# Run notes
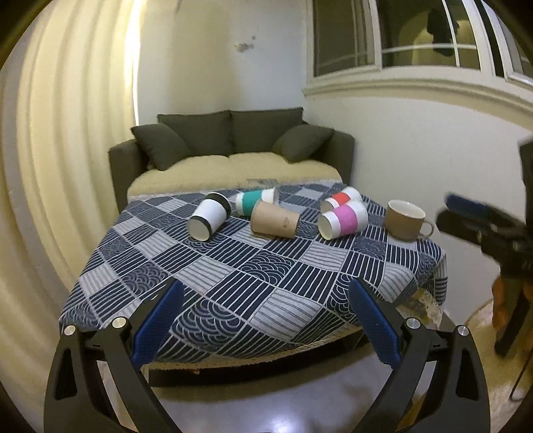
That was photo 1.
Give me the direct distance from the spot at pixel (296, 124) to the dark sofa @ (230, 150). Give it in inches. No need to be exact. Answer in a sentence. In the real scene, the spot at pixel (296, 124) and the dark sofa @ (230, 150) are separated by 20 in, point to point.
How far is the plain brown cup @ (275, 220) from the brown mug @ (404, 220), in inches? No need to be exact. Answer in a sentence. The straight-line distance between the plain brown cup @ (275, 220) and the brown mug @ (404, 220) is 11 in.
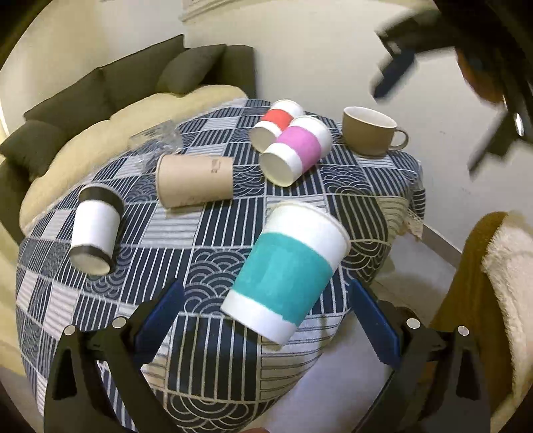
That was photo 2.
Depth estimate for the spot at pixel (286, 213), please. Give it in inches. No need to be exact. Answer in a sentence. The spot at pixel (286, 213) is at a depth of 6 in.
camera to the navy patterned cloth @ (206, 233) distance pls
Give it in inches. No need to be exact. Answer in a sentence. By my estimate, the navy patterned cloth @ (206, 233) is 9 in from the camera.
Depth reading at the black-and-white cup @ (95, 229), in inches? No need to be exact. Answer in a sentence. The distance between the lens and the black-and-white cup @ (95, 229) is 7 in.
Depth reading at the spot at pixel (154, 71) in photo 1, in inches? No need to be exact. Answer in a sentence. The distance from the camera to the spot at pixel (154, 71) in photo 1 is 43 in.
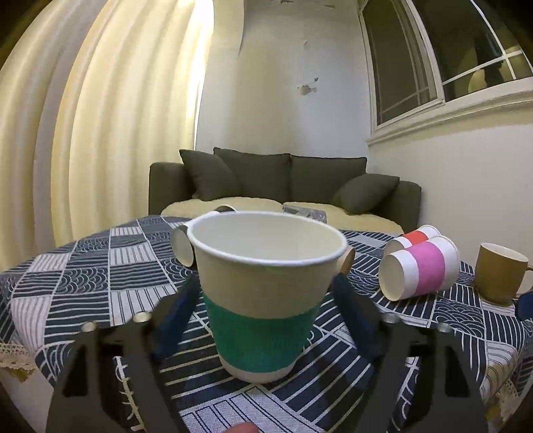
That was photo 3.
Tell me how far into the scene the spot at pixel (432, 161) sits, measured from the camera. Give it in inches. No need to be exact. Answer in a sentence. The estimated depth of the spot at pixel (432, 161) from the camera is 27 in.
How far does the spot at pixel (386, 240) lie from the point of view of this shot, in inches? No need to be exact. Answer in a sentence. Measured from the camera, the spot at pixel (386, 240) is 18 in away.
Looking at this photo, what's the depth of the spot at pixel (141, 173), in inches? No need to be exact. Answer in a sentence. The depth at the spot at pixel (141, 173) is 40 in.
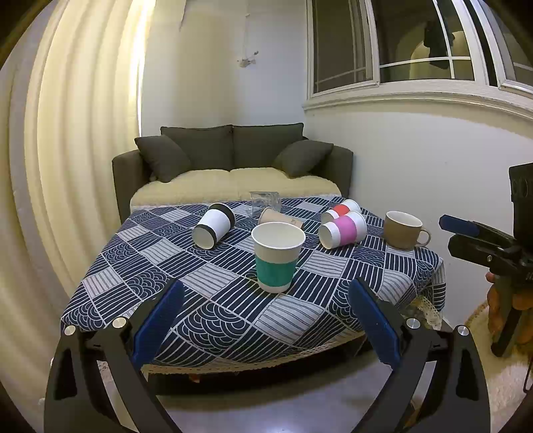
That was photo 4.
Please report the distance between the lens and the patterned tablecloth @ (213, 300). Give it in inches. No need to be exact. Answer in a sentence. The distance between the lens and the patterned tablecloth @ (213, 300) is 11 in.
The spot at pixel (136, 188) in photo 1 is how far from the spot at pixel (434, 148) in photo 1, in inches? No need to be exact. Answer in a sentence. The spot at pixel (434, 148) in photo 1 and the spot at pixel (136, 188) in photo 1 are 52 in apart.
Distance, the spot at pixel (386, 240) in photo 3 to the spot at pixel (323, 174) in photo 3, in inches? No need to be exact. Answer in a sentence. distance from the spot at pixel (386, 240) in photo 3 to the spot at pixel (323, 174) in photo 3 is roughly 36 in
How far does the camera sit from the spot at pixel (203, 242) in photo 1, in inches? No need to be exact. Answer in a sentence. The spot at pixel (203, 242) in photo 1 sits 16 in from the camera.
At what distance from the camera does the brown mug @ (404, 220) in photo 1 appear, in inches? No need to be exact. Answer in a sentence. The distance from the camera to the brown mug @ (404, 220) in photo 1 is 15 in.
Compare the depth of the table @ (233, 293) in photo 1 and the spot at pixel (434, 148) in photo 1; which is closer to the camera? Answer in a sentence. Of the table @ (233, 293) in photo 1 and the spot at pixel (434, 148) in photo 1, the lower depth value goes to the table @ (233, 293) in photo 1.
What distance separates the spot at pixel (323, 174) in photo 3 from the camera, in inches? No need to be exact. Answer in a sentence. Relative to the camera, the spot at pixel (323, 174) in photo 3 sits at a depth of 51 in.
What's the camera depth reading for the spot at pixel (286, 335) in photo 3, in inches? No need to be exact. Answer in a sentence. The depth of the spot at pixel (286, 335) in photo 3 is 3 in.
